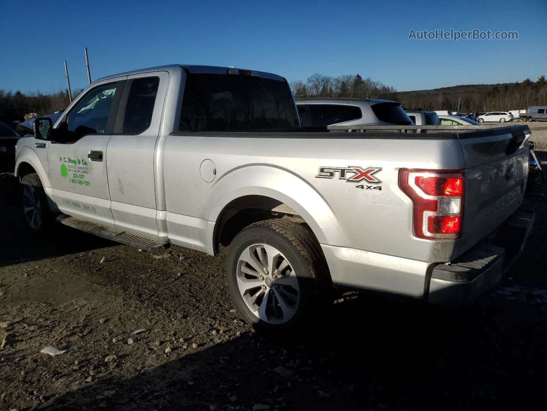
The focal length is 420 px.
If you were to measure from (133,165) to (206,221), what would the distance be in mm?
1020

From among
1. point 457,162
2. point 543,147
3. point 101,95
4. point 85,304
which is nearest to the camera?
point 457,162

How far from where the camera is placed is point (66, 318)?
11.8ft

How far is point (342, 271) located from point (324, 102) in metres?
6.10

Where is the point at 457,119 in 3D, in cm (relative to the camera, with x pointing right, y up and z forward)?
(613, 288, 1405)

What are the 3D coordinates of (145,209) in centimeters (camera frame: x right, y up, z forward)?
(-122, -4, 401)

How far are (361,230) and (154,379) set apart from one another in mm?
1657

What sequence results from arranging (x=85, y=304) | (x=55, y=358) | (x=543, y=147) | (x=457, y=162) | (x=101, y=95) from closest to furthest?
(x=457, y=162) < (x=55, y=358) < (x=85, y=304) < (x=101, y=95) < (x=543, y=147)

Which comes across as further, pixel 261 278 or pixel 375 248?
pixel 261 278

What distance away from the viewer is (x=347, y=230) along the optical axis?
268cm

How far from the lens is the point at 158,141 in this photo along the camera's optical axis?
381 cm

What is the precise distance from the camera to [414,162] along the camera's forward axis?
2.38m

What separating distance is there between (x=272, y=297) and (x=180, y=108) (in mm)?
1940

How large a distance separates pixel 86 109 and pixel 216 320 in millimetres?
2972

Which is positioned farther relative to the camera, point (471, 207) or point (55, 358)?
point (55, 358)

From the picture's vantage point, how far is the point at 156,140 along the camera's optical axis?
383 centimetres

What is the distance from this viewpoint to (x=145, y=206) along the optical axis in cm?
400

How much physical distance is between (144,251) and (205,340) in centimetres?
244

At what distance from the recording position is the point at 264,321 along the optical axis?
320cm

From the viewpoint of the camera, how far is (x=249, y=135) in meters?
3.26

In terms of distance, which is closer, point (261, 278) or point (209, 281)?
point (261, 278)

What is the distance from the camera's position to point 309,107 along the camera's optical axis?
8469mm

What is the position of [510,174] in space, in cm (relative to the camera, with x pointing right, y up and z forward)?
(175, 23, 312)
